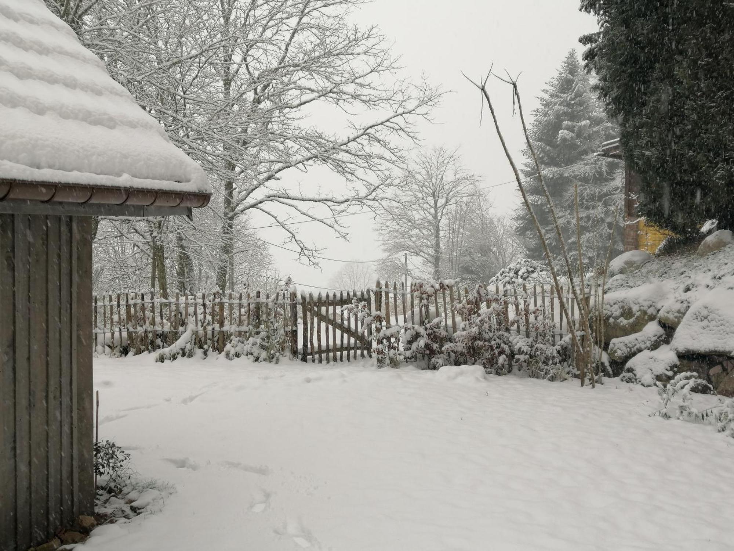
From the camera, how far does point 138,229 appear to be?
1206 cm

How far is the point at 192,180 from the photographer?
3.04 meters

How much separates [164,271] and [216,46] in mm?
6005

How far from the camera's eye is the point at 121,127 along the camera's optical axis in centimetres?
313

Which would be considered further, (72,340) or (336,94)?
(336,94)

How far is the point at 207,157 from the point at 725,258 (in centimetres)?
863

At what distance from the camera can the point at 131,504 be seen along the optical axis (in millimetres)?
3650

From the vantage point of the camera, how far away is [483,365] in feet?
27.6

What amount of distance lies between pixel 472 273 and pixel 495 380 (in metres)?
23.5

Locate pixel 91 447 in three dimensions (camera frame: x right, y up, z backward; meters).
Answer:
(-1.79, -1.12, -3.40)

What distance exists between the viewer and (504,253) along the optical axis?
33.5m

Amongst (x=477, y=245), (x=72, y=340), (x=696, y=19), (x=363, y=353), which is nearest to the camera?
(x=72, y=340)

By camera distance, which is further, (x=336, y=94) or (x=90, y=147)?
(x=336, y=94)

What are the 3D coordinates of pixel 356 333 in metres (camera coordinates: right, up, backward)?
(-0.19, -1.06, -9.55)

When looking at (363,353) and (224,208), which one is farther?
(224,208)

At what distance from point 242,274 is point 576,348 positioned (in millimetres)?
16440

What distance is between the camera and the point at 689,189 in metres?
7.98

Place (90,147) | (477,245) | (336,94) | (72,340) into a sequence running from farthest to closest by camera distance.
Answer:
1. (477,245)
2. (336,94)
3. (72,340)
4. (90,147)

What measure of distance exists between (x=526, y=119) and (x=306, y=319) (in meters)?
30.5

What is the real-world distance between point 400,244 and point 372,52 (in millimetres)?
17052

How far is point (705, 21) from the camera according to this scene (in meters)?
7.30

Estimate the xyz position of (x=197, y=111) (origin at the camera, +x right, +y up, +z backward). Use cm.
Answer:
(-309, 299, -955)

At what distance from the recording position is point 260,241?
14.0 meters
